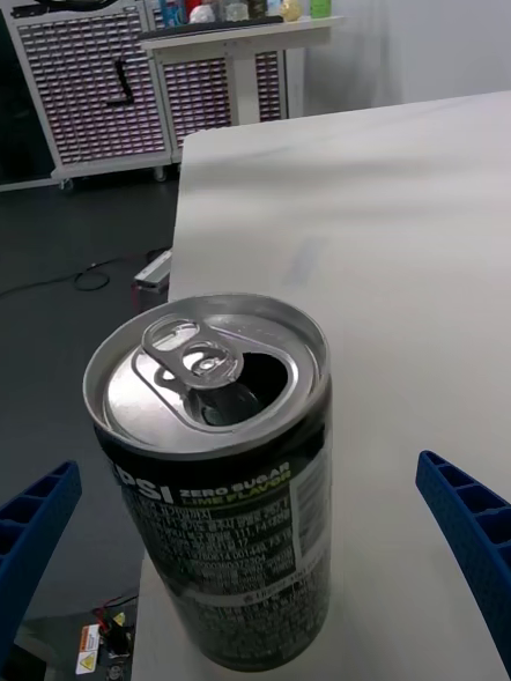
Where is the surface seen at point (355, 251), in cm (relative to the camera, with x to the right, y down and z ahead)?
(7.8, -7.0, 35.9)

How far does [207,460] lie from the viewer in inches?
3.04

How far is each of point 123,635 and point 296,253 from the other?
28.22 inches

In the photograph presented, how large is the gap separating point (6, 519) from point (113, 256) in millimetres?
2423

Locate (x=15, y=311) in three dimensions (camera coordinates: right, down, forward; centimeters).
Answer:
(-107.3, -13.0, 200.1)

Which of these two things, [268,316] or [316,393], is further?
[268,316]

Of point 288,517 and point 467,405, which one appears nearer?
point 288,517

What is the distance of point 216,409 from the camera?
0.088m

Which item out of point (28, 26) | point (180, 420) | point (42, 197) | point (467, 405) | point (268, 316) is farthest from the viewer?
point (42, 197)

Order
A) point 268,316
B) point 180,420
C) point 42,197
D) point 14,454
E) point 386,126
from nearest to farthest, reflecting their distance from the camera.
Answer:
1. point 180,420
2. point 268,316
3. point 386,126
4. point 14,454
5. point 42,197

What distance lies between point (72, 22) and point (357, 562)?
3560 millimetres

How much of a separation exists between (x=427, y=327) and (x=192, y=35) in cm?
141.6

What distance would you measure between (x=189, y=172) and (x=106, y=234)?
225.0 centimetres

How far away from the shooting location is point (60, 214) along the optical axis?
9.868 feet

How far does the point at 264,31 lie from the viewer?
52.81 inches

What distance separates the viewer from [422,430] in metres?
0.208

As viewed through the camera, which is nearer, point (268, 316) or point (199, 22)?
point (268, 316)

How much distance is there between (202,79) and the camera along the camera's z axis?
10.069 ft

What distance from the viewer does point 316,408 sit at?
0.086 metres

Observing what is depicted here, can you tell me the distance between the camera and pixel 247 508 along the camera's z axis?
0.280 feet

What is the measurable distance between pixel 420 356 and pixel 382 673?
0.156 m

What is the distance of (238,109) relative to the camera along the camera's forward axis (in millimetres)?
1570

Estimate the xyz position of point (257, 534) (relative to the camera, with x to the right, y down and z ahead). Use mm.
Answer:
(0, 39, 92)
